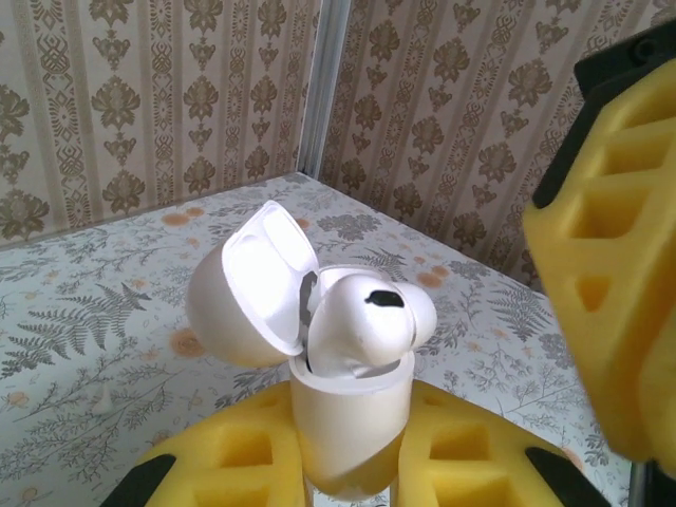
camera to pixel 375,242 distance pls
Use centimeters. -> I'd say 71.6 centimeters.
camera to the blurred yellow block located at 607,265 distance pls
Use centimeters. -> I'd say 5.4 centimeters.
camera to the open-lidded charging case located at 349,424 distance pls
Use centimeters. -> I'd say 6.1 centimeters.
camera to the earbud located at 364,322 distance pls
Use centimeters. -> I'd say 5.9 centimeters.
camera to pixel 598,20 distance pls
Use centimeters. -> I'd say 57.7 centimeters.
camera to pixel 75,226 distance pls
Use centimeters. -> I'd say 60.6 centimeters.
